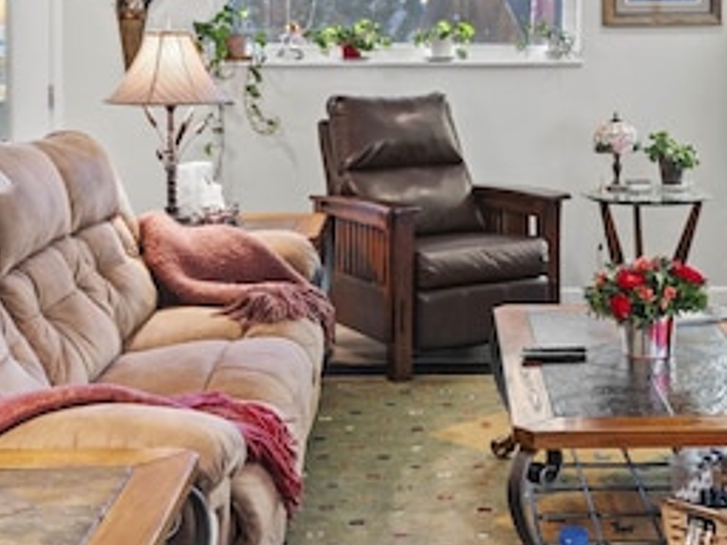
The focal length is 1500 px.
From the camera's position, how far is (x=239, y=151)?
22.5 feet

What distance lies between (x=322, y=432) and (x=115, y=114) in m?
2.52

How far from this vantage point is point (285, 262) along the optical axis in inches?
188

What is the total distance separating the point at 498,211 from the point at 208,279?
1.70 metres

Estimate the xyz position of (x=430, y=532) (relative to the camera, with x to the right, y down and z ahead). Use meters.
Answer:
(0.17, 0.66, 3.84)

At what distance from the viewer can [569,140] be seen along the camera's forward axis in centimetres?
679

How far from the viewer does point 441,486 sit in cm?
423

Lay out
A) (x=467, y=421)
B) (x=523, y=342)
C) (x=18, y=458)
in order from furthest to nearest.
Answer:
(x=467, y=421), (x=523, y=342), (x=18, y=458)

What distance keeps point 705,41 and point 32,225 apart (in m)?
3.94

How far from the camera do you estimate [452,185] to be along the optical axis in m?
6.11

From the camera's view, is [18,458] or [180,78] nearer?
[18,458]

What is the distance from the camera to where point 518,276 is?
5681 millimetres

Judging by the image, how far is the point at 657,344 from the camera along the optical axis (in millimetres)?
3668

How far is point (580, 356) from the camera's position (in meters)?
3.74

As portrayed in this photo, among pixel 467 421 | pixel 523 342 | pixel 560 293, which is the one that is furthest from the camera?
pixel 560 293

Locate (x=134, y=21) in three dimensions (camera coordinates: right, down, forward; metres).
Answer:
(-1.00, -1.10, 6.64)

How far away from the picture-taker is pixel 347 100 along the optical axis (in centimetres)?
603

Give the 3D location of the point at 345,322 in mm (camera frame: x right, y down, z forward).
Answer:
(-68, 192, 5870)

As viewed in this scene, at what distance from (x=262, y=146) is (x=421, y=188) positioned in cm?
108

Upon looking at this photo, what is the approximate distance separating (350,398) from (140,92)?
1.28 metres

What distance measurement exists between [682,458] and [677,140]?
3.33 m

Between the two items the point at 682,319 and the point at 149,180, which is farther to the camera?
the point at 149,180

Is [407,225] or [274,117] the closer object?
[407,225]
